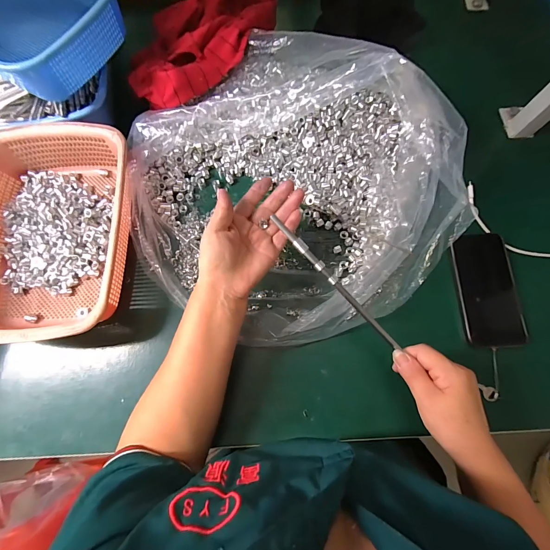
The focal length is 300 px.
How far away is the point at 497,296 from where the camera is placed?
1.364 feet

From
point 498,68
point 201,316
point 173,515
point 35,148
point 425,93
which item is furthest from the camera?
point 498,68

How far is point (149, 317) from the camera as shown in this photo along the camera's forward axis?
0.434 meters

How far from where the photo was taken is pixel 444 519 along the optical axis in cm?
20.5

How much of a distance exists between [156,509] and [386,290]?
35.3cm

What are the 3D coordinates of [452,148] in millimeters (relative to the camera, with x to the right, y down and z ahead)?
(235, -167, 394)

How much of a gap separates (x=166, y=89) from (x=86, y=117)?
0.427 ft

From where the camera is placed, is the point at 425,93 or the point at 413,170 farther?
the point at 413,170

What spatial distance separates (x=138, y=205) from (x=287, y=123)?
0.841ft

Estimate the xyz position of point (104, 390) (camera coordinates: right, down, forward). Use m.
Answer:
(-0.225, 0.152, 0.392)

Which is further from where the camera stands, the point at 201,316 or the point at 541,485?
the point at 541,485

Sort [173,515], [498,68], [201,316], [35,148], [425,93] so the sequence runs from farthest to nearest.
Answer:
[498,68] > [35,148] > [425,93] > [201,316] > [173,515]

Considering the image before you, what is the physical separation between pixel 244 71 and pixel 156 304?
39.1 cm

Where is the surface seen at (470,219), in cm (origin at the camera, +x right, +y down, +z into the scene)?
(25.8, -7.4, 39.2)

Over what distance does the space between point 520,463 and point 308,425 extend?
107.2cm

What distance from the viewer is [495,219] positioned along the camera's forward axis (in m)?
0.530

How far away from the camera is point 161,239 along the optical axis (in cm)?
43.8

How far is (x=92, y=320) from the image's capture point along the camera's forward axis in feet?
1.117

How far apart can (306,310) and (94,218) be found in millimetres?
338

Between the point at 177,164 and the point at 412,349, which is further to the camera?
the point at 177,164

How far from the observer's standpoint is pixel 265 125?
0.467 metres

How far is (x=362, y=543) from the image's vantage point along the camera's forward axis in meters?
0.195

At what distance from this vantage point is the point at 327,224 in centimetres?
44.6
